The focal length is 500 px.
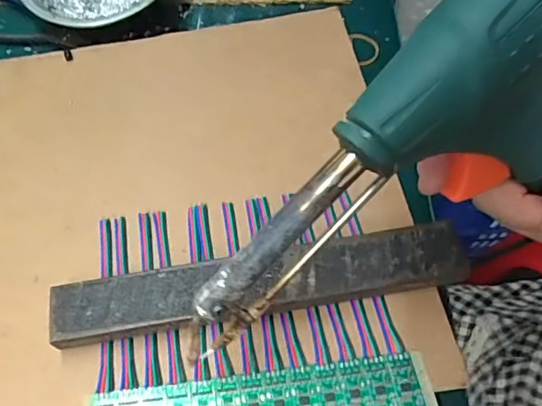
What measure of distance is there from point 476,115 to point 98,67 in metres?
0.258

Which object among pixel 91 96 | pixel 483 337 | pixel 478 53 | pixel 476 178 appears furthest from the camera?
pixel 483 337

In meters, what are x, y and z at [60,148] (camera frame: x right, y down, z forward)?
(-0.138, -0.036, 0.309)

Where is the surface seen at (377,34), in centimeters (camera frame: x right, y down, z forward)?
(8.3, -13.5, 41.2)

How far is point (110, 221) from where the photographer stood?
0.281 m

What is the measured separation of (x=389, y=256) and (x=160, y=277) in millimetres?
117

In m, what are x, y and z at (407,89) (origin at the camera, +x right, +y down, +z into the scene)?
(0.046, -0.040, 0.181)

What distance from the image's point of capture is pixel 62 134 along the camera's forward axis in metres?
0.313

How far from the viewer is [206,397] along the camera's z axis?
23.9cm

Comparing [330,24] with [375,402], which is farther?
[330,24]

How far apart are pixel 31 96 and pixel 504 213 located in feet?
0.958

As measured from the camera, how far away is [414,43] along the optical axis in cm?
18.6

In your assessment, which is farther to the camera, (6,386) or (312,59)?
(312,59)

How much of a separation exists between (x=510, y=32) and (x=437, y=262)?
0.126m

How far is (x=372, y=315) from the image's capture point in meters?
0.265

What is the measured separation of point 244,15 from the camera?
1.380 feet

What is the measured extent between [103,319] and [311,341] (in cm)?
10.4

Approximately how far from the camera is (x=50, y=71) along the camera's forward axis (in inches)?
13.19

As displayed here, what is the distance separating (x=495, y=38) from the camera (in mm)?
170

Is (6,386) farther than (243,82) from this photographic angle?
No

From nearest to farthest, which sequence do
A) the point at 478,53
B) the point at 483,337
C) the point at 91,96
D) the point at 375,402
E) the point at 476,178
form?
the point at 478,53
the point at 476,178
the point at 375,402
the point at 91,96
the point at 483,337

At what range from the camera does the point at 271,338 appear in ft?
0.833

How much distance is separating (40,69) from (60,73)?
0.63 inches
